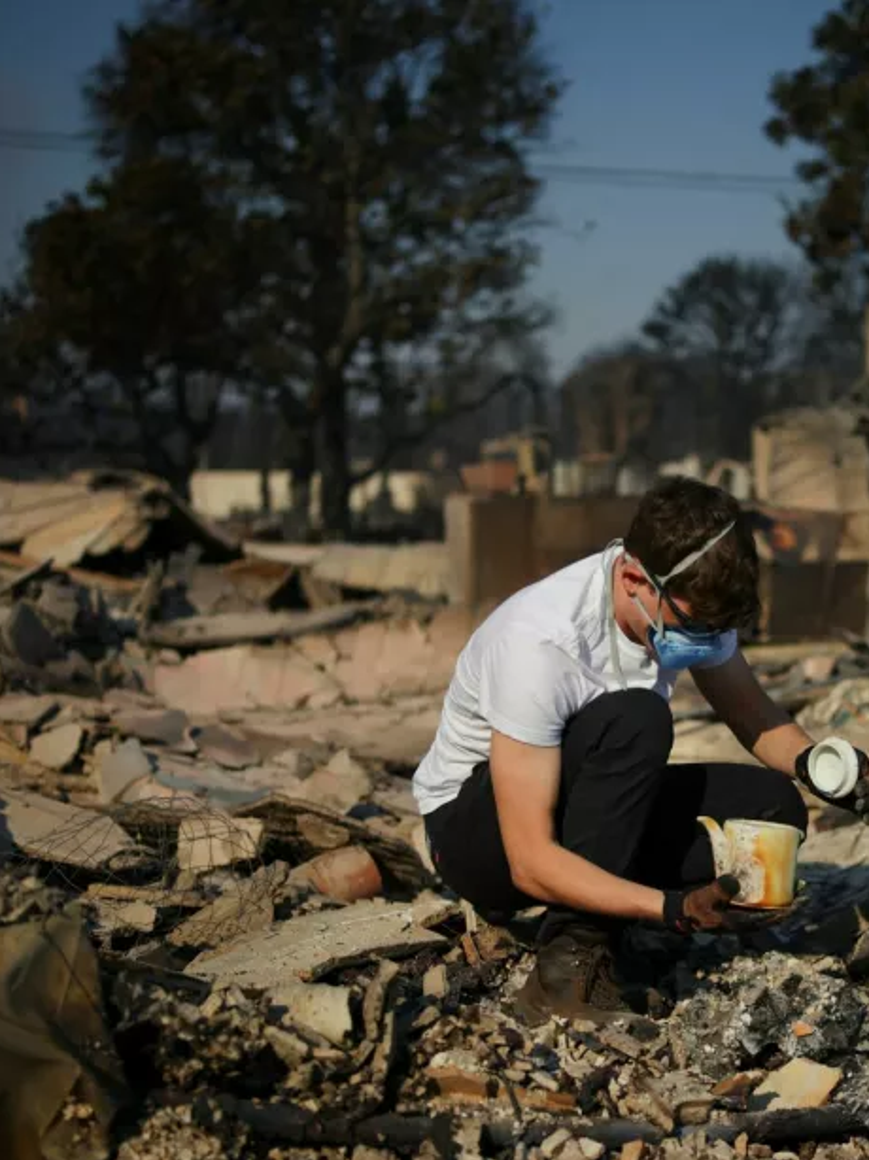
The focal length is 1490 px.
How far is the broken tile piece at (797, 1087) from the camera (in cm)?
336.7
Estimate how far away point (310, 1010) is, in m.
3.117
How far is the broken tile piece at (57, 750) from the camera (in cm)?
644.5
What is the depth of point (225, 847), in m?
4.449
